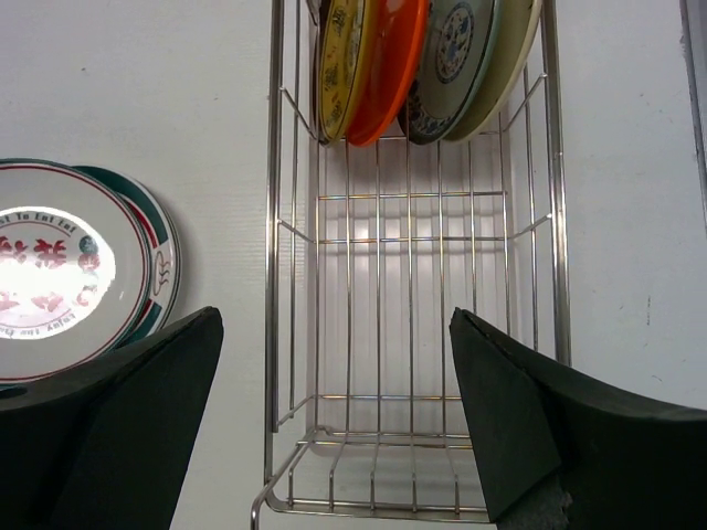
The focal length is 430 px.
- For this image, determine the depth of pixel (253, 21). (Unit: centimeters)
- around 43.4 cm
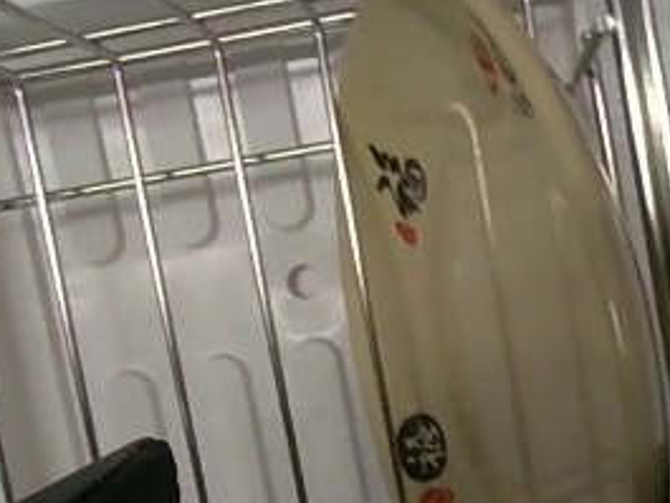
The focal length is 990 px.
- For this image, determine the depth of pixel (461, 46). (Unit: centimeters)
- around 17.9 cm
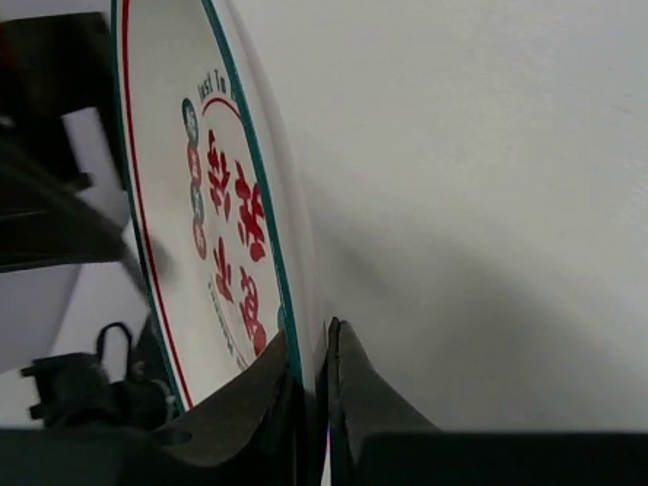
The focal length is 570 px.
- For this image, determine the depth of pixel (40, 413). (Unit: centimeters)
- around 50.0 cm
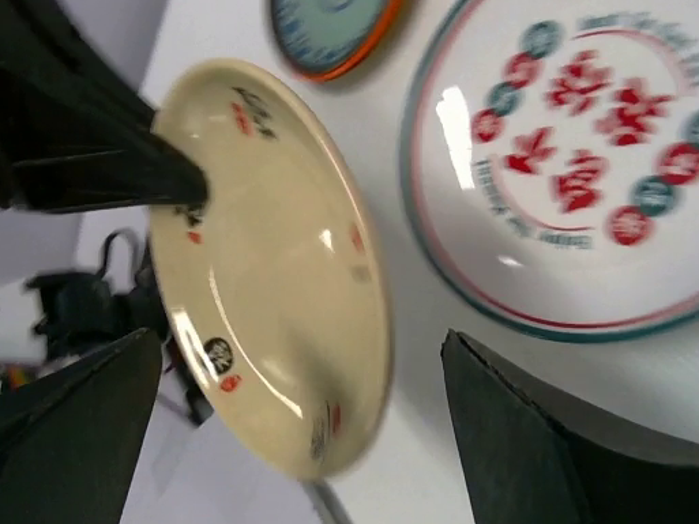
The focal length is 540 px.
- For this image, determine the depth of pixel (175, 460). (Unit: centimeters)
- around 59.6 cm
